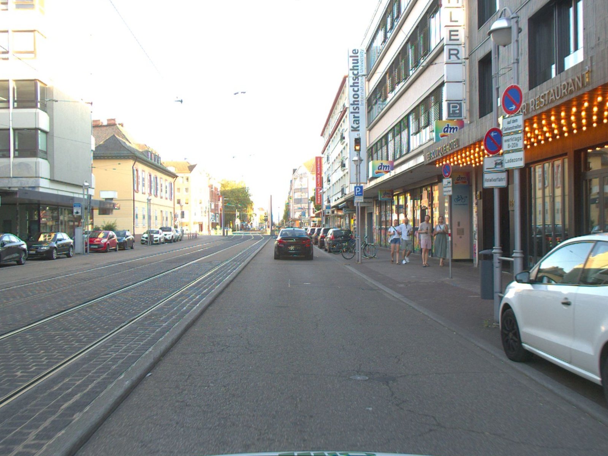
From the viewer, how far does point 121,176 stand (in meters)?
66.5

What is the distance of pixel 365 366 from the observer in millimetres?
6931

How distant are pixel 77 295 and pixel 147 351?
23.0 feet

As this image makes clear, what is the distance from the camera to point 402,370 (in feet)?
21.9

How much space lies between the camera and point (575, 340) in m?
5.64

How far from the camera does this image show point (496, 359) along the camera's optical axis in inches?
287

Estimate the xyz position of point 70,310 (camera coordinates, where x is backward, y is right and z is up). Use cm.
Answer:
(-1084, -414, -140)

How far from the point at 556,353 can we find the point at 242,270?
15674 mm

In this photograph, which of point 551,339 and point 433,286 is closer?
point 551,339

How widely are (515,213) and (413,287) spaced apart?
4.51 metres

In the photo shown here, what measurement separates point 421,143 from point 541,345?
23.7 metres

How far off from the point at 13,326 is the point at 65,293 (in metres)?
5.08

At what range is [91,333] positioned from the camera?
8693mm

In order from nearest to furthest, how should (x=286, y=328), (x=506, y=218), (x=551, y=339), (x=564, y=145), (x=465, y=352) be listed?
(x=551, y=339)
(x=465, y=352)
(x=286, y=328)
(x=564, y=145)
(x=506, y=218)

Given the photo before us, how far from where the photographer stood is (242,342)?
8169 millimetres

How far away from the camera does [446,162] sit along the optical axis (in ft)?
68.3

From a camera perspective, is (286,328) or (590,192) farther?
(590,192)

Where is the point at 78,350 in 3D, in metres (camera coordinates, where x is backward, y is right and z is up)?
(-7.34, -2.71, -1.41)

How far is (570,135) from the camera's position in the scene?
47.7 feet

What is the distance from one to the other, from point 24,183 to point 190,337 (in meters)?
37.9

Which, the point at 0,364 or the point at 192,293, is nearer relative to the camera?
the point at 0,364

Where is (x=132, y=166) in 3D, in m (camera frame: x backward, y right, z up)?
(-66.54, -18.74, 6.40)

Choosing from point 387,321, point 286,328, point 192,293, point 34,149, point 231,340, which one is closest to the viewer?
point 231,340
